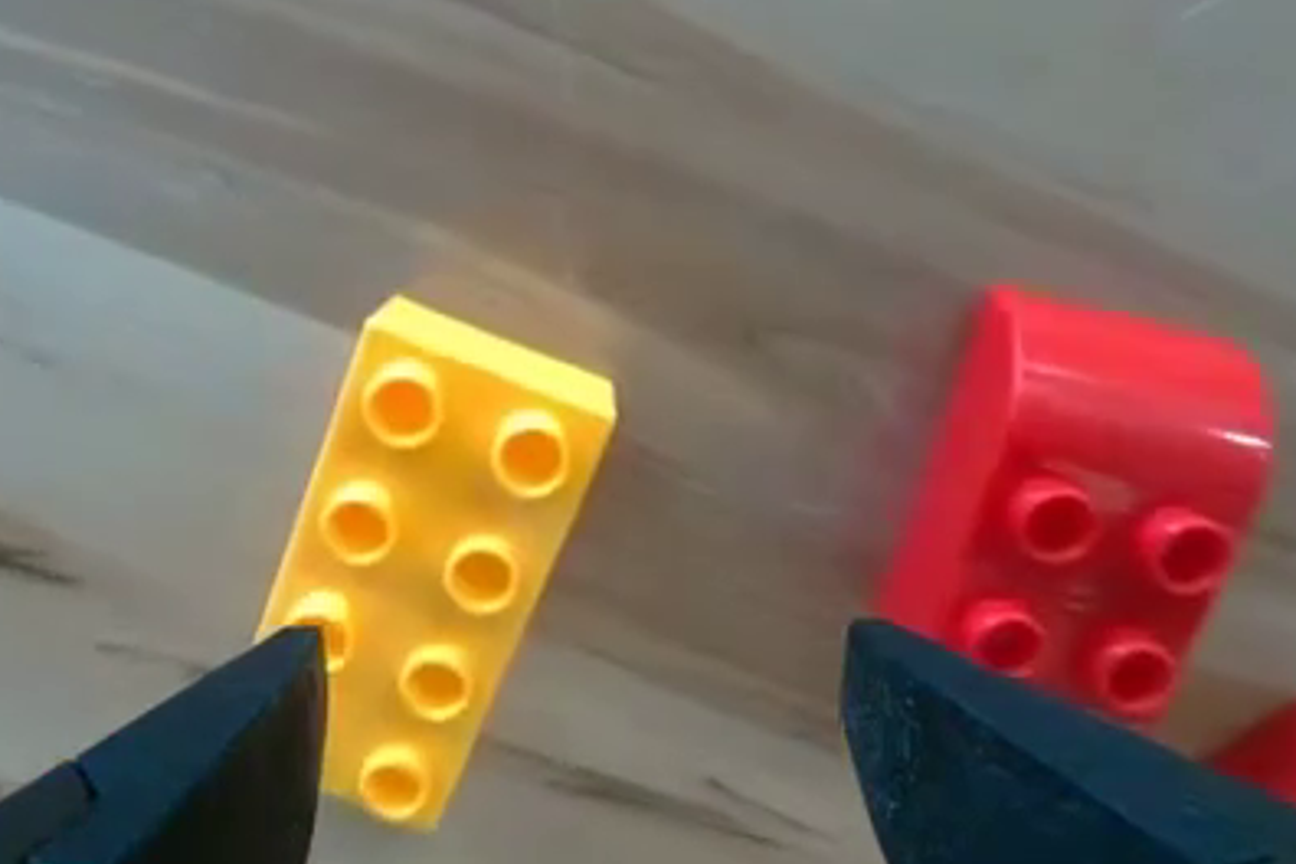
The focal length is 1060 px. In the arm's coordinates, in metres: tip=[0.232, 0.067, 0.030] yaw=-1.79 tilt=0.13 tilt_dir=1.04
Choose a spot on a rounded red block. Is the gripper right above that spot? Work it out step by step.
Rounded red block: at (1081, 531)
Where the gripper would land: (607, 514)
Error right in the image: about 0.056 m
Error up in the image: about 0.007 m
Image right, in the arm's axes = (cos(yaw), sin(yaw)) = (cos(-1.79), sin(-1.79)) = (-0.217, -0.976)
Image up, in the arm's axes = (-sin(yaw), cos(yaw)) = (0.976, -0.217)
Move = error right * image right + error up * image up = 0.056 * (-0.217, -0.976) + 0.007 * (0.976, -0.217) = (-0.005, -0.056) m
Target = tip + move = (0.232, 0.067) + (-0.005, -0.056) = (0.227, 0.011) m
Distance to move = sqrt((-0.005)^2 + (-0.056)^2) = 0.056 m
Lined up (within 0.02 m)? 0.056 >= 0.02, so no
